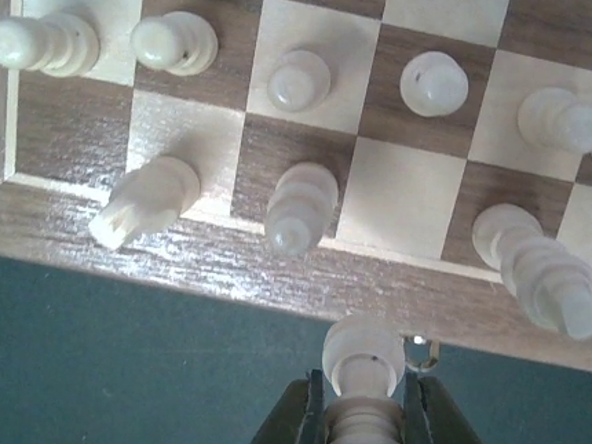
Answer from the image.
(1) The surface at (179, 80) or the surface at (8, 26), which one's closer? Use a full sentence.
Solution: Of the surface at (8, 26) and the surface at (179, 80), the lower depth value goes to the surface at (8, 26).
(2) Where along the depth axis is the surface at (466, 344), counting from the camera (centimeters)? Roughly is fine. Use a full sentence.
Solution: The range from the camera to the surface at (466, 344) is 16cm.
(3) camera to the surface at (57, 33) distance pls
Give it in centimeters. Roughly is fine. Use a full sentence.
Solution: From the lens, the surface at (57, 33) is about 13cm away.
(4) Camera distance of the surface at (479, 254) (centimeters)? Roughly is fine. Use a full sentence.
Solution: Seen from the camera, the surface at (479, 254) lies at a depth of 15cm.
(5) Where along the depth axis is the surface at (428, 202), counting from the camera (centimeters)? Roughly is fine. Use a full sentence.
Solution: The camera sees the surface at (428, 202) at a depth of 15cm.
